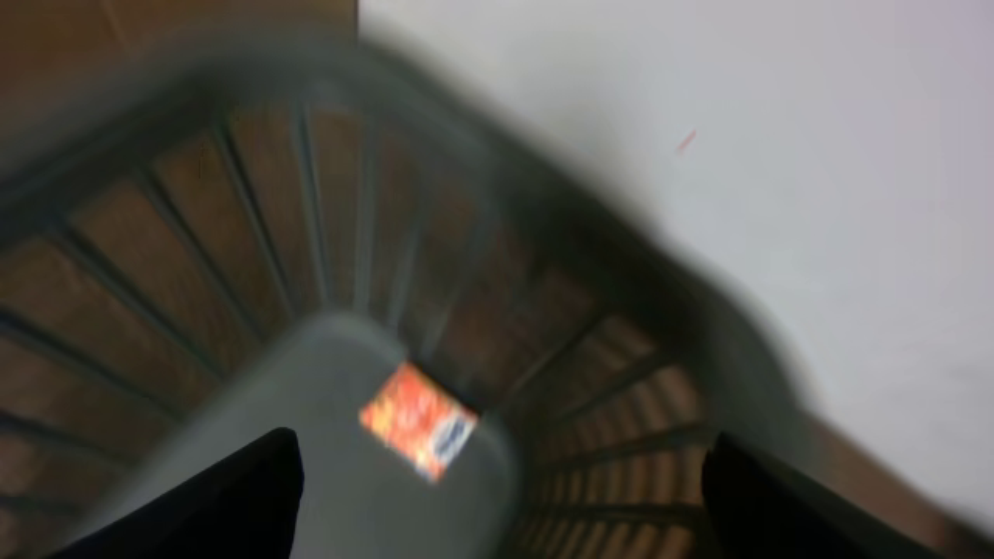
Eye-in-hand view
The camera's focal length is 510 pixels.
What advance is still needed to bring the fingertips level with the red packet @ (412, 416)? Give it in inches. Approx. 9.7 inches
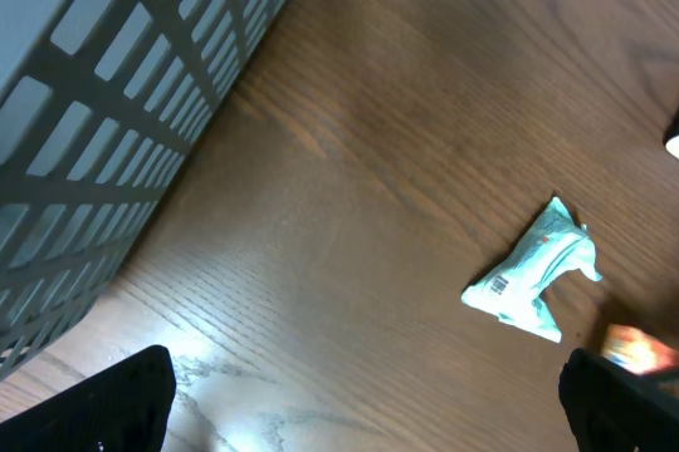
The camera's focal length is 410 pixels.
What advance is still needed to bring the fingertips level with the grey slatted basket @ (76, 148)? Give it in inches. Approx. 2.7 inches
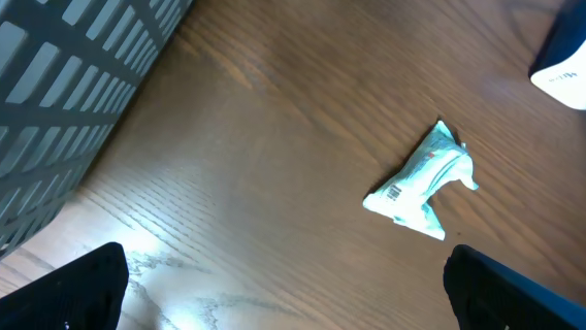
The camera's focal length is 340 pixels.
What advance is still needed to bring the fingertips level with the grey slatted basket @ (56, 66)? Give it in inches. Approx. 2.8 inches
